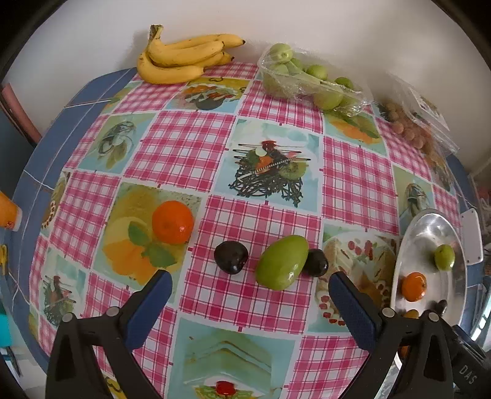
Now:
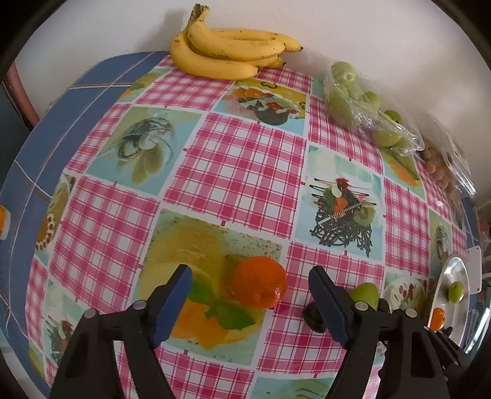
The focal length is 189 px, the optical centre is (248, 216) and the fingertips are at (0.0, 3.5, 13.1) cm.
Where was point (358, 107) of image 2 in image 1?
[289, 78]
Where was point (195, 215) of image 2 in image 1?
[141, 183]
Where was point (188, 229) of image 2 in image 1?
[136, 193]
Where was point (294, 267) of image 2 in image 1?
[212, 215]
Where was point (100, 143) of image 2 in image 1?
[87, 146]
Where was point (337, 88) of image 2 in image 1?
[263, 66]
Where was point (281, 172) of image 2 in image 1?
[209, 143]
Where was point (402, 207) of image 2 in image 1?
[349, 161]
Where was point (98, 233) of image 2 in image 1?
[82, 206]
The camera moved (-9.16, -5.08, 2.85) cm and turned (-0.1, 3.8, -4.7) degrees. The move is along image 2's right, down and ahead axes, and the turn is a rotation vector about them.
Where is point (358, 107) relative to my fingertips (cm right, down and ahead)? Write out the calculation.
Match in image 1: (289, 78)
Lens distortion: too large to triangulate
Estimated depth: about 18.3 cm
Right of the camera: about 14.1 cm
Down from the camera: about -13.9 cm
Offset = (right, down, depth) - fingertips = (14.1, -13.9, 18.3) - (0.0, 3.5, 13.1) = (14.1, -17.4, 5.2) cm
Between the fingers? no
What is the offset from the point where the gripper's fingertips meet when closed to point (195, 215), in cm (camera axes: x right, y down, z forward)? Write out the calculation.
Match in image 1: (141, 183)
Lens distortion: too large to triangulate
Estimated depth: about 16.3 cm
Right of the camera = (x - centre x) * depth / focal length = (195 - 248) * 16.3 / 189 = -4.6 cm
Down from the camera = (y - centre y) * depth / focal length = (215 - 216) * 16.3 / 189 = -0.1 cm
Offset = (right, down, depth) - fingertips = (-4.6, -0.1, 16.3) - (0.0, 3.5, 13.1) = (-4.6, -3.6, 3.2) cm
Between the fingers? no
